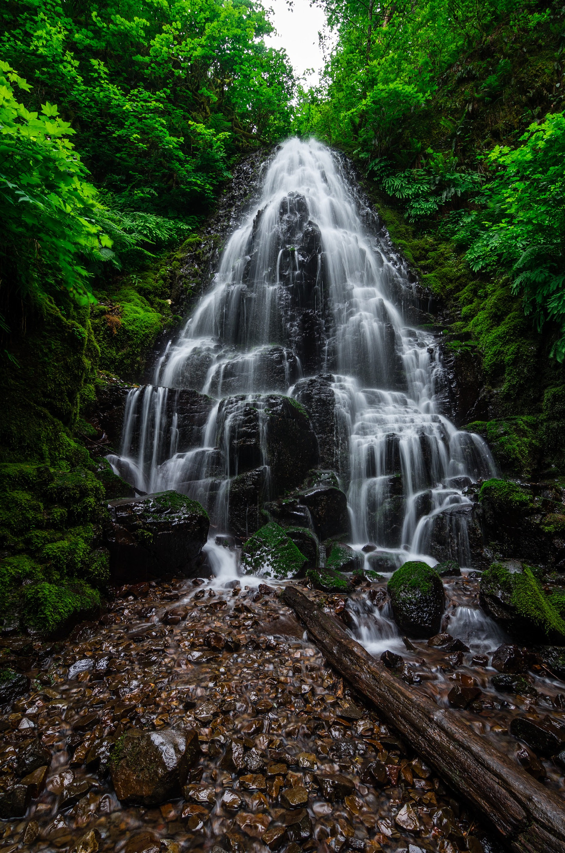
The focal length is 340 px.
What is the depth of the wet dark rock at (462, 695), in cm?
303.8
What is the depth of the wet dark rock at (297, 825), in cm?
194.5
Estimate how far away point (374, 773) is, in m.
2.266
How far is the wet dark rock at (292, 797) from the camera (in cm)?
208.6
